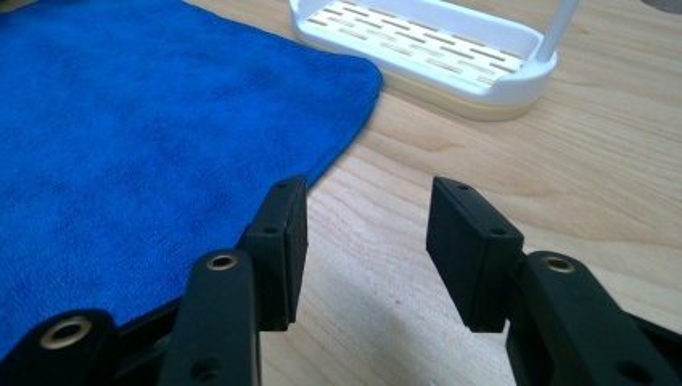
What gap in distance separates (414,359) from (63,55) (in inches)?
10.79

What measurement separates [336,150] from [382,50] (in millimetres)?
76

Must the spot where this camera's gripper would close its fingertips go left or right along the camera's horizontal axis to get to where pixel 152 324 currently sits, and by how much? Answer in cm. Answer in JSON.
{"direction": "left", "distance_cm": 4.4}

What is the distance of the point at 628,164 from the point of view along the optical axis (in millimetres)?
171

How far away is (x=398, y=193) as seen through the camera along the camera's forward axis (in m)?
0.162

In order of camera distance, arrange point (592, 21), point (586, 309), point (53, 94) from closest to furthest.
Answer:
point (586, 309) < point (53, 94) < point (592, 21)

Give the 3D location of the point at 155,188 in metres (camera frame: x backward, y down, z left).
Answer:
(-0.160, -0.002, 0.085)

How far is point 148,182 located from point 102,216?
2.4 centimetres

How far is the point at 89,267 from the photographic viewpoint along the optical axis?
0.137 metres

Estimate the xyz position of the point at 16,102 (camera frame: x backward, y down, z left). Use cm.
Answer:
(-19.7, -5.1, 18.3)

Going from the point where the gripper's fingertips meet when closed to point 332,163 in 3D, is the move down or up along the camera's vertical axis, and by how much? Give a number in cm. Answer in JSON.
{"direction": "up", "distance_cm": 2.1}

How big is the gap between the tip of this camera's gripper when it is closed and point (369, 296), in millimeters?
38

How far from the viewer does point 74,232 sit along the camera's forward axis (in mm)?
147

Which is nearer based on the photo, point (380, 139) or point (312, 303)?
point (312, 303)

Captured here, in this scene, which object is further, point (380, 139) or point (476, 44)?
point (476, 44)

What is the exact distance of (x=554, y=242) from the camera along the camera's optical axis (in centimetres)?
14.6

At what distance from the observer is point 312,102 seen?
19.3 centimetres

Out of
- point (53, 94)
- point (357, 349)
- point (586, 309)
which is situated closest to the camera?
point (586, 309)

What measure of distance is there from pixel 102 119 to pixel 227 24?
11.1 centimetres

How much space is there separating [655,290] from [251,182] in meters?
0.169

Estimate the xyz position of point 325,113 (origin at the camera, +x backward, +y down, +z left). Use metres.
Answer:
(-0.187, -0.042, 0.008)

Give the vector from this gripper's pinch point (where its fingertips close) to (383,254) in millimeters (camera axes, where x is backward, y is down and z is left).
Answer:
(-30, 19, -9)

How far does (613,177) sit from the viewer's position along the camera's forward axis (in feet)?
0.547

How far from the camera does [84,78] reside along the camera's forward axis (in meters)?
0.212

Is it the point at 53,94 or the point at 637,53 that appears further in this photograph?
the point at 637,53

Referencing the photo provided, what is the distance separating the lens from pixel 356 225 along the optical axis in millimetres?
151

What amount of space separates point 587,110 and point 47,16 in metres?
0.368
